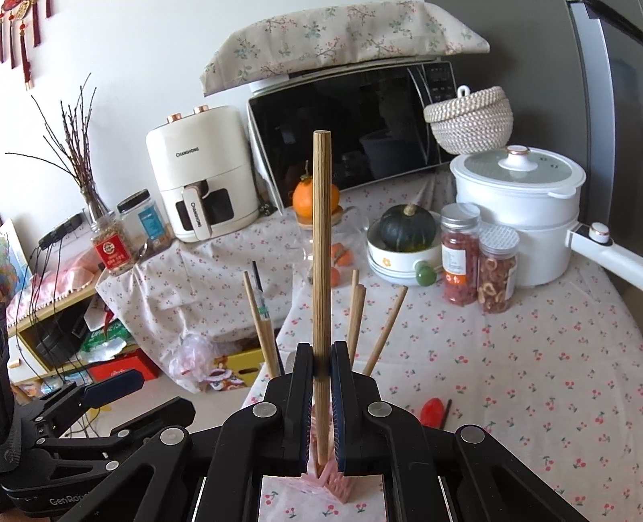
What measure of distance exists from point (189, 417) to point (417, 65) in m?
0.69

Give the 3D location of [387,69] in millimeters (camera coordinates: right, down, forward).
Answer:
(132, -412, 499)

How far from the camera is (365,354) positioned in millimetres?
404

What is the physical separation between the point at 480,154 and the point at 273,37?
434mm

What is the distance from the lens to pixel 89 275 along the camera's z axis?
0.68 metres

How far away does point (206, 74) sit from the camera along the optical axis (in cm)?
39.7

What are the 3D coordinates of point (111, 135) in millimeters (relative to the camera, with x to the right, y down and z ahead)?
(-659, -421, 683)

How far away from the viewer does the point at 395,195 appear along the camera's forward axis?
26.96 inches

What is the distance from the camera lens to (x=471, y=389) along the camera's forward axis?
1.018 feet

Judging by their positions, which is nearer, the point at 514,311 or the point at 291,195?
the point at 514,311

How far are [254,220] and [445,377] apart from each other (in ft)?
1.77

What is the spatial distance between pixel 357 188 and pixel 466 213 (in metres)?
0.33

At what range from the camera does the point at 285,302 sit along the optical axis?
739 millimetres

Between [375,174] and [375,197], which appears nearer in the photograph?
[375,174]

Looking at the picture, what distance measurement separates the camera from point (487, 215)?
37.6 cm

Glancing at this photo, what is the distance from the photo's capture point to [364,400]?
86mm

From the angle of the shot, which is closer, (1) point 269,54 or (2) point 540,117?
(1) point 269,54

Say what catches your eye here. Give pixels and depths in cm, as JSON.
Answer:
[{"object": "wooden chopstick", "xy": [321, 257], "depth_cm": 10.8}, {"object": "basket", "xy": [333, 478], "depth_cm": 20.2}, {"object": "red utensil", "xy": [431, 412], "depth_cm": 30.1}]
